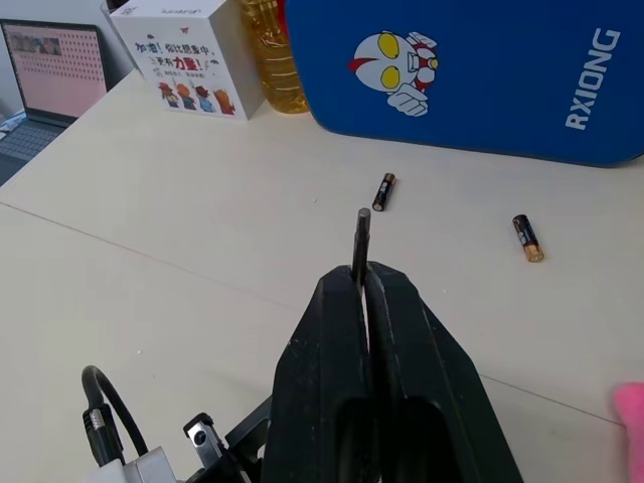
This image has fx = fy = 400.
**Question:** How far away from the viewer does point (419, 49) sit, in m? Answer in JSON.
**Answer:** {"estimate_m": 0.403}

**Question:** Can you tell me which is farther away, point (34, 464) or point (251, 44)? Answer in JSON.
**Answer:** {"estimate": "point (251, 44)"}

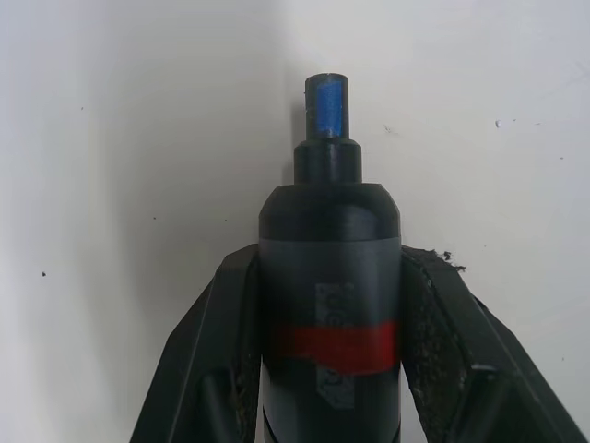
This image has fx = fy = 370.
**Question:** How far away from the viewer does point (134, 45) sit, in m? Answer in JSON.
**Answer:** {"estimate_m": 0.102}

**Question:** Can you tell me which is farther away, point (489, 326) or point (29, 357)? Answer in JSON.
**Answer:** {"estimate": "point (29, 357)"}

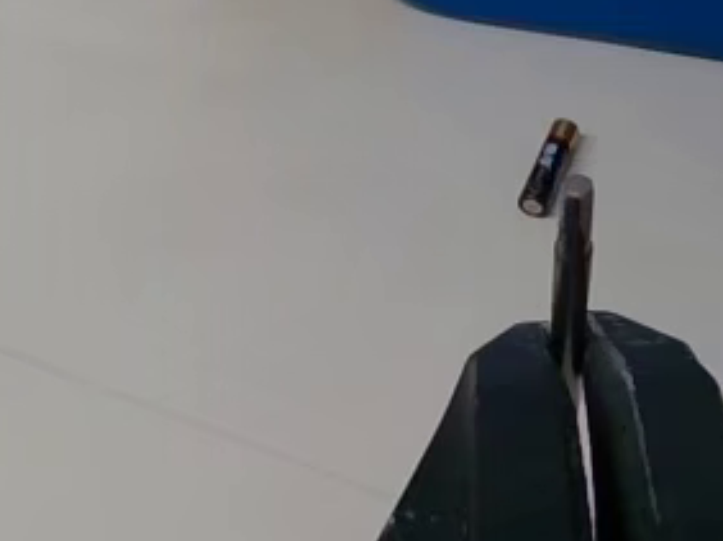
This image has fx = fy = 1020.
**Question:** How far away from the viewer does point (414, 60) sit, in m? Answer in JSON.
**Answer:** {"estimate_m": 0.527}

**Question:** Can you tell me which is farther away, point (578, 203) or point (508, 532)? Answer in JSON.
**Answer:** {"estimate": "point (578, 203)"}

